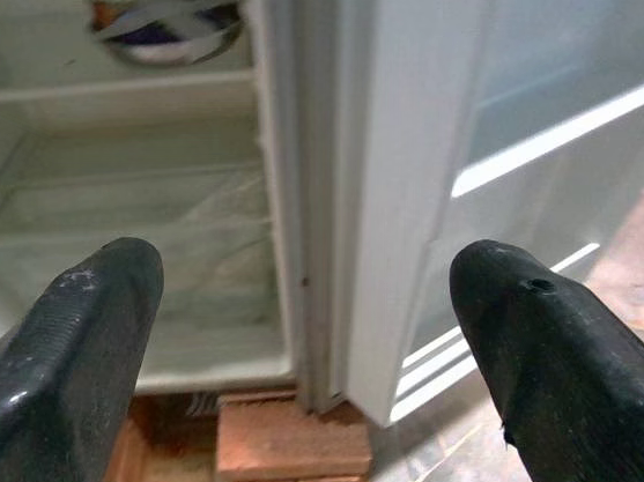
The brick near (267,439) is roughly 102 millimeters across.
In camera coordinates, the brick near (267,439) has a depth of 644 millimeters.
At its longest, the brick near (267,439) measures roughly 207 millimeters.
